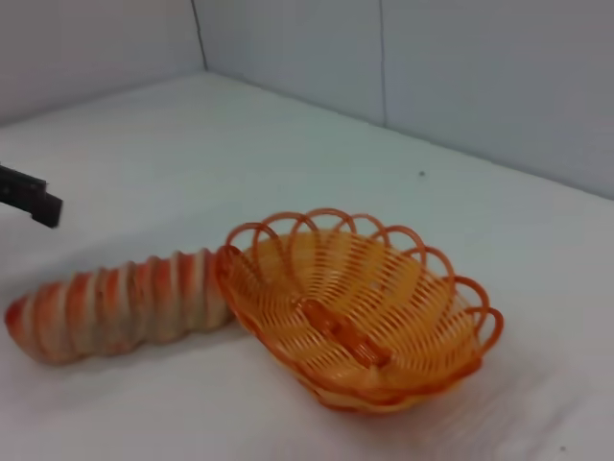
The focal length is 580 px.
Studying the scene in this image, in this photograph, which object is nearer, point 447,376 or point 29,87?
point 447,376

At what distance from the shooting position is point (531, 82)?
49.3cm

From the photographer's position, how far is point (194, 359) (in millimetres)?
361

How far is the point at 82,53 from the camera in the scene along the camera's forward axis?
0.859 meters

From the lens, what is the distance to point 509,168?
1.779 ft

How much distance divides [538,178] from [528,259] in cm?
13.6

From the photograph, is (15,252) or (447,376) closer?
(447,376)

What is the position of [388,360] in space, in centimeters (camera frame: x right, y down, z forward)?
(4.3, 7.4, 33.5)

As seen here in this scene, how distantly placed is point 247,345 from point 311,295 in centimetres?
5.5

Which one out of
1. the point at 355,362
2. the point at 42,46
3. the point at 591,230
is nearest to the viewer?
the point at 355,362

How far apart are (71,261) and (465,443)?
34.4 cm

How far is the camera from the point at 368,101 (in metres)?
0.676

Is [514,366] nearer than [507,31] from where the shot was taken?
Yes

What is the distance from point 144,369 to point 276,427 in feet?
0.328

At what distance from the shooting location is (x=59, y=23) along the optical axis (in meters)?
0.825

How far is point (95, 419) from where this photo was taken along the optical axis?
0.327 m

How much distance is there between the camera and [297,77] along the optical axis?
0.775m

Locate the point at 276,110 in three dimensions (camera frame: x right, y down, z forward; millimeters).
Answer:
(-48, -159, 765)

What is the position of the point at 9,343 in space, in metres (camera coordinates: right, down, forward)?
(-0.205, 0.075, 0.395)

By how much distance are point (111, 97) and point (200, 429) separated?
71.3cm

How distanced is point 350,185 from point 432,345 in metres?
0.241

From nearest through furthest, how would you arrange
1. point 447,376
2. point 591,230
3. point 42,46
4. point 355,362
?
point 447,376 < point 355,362 < point 591,230 < point 42,46

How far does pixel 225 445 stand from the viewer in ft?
0.991
